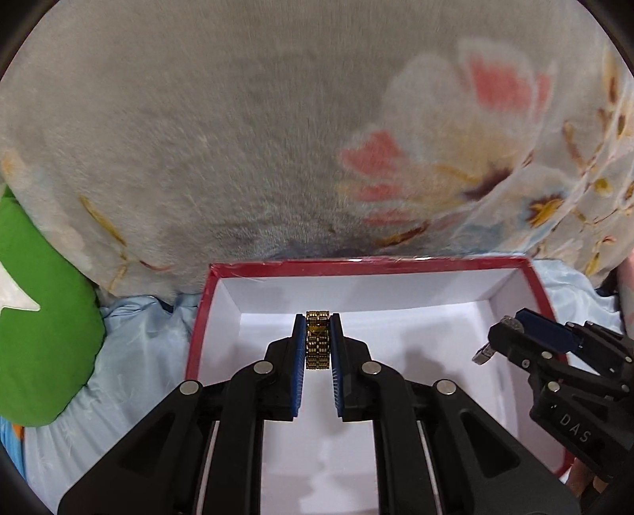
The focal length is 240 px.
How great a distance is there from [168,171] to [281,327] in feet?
0.606

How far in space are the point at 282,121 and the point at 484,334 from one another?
302 millimetres

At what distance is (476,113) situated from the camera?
119 millimetres

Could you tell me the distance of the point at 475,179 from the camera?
0.170 metres

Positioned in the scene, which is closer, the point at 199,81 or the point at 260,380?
the point at 260,380

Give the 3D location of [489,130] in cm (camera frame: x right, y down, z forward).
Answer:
(12.7, -9.4, 12.9)

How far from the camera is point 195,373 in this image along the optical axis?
143mm

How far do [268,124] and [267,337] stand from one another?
0.199m

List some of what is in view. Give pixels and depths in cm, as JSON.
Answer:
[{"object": "flowered blanket", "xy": [277, 139], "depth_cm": 14.2}]

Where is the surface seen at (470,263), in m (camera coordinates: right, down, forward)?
(0.146, 0.006, 0.199)

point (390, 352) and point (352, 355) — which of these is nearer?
point (352, 355)

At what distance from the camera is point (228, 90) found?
10.9 cm

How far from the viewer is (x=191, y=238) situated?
7.93 inches

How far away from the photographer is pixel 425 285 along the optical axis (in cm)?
21.9

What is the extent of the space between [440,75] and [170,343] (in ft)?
1.068

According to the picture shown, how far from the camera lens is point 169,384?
0.627 feet

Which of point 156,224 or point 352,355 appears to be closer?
point 352,355

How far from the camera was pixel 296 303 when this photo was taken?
0.235 m
